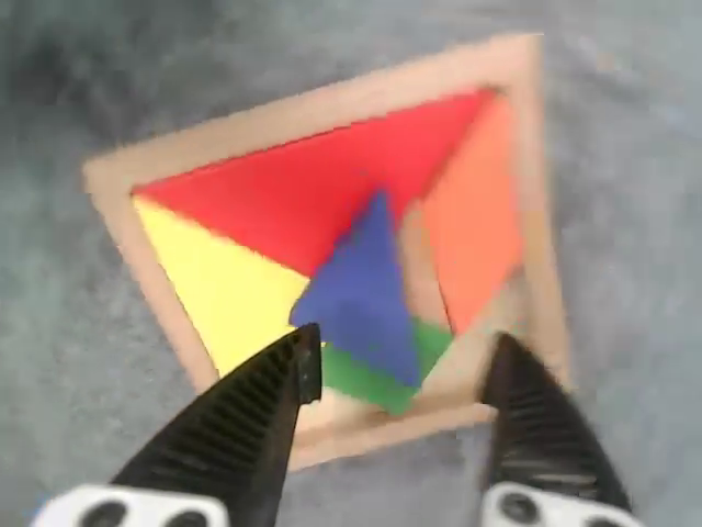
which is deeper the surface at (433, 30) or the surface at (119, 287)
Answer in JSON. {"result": "surface at (119, 287)"}
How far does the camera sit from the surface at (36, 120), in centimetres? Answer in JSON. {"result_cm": 13.8}
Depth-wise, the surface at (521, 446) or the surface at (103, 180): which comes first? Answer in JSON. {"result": "surface at (521, 446)"}
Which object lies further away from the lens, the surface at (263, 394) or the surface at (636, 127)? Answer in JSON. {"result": "surface at (636, 127)"}
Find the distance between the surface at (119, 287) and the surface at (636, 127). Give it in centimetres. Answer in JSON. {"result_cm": 16.8}
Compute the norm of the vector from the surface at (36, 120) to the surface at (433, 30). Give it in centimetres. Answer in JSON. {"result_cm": 11.2}
